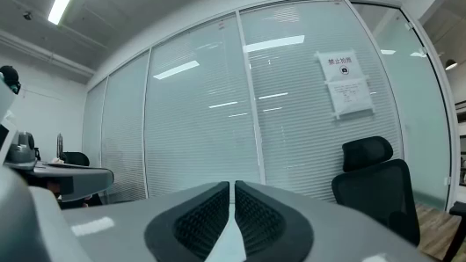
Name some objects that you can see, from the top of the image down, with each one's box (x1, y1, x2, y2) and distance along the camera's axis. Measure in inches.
- ceiling light: [244, 35, 304, 53]; 37.2 in
- white paper sign: [317, 50, 364, 82]; 31.6 in

